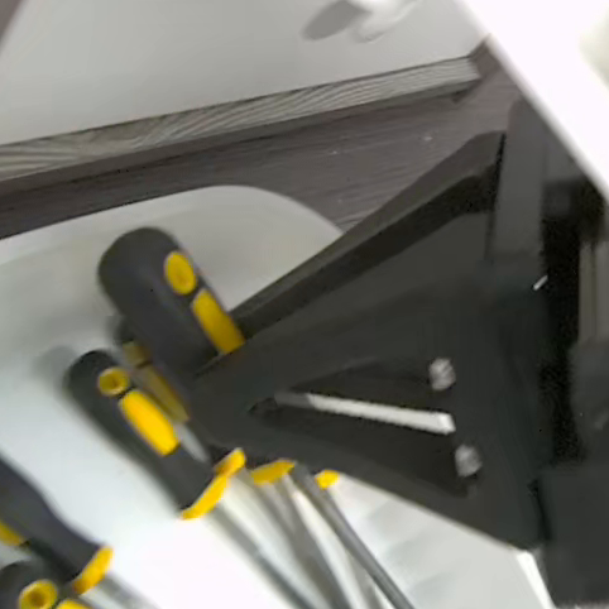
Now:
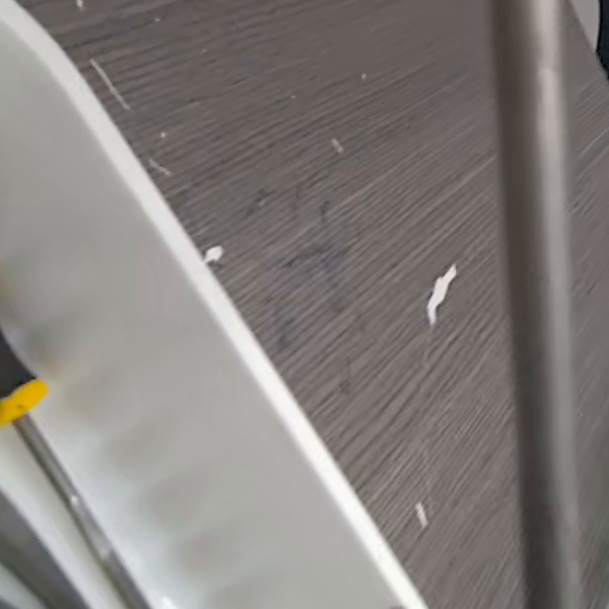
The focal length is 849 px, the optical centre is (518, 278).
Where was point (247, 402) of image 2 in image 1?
hidden
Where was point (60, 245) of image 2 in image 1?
hidden
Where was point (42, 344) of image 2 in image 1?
hidden
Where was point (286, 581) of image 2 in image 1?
out of view
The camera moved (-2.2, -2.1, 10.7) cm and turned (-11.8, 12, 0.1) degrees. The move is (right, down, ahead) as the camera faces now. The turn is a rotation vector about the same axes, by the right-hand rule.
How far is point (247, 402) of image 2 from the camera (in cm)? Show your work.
In image 1: hidden, so can't triangulate
Estimated depth ≈ 19.6 cm
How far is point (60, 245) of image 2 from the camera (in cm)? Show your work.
In image 1: hidden, so can't triangulate
Estimated depth ≈ 19.0 cm
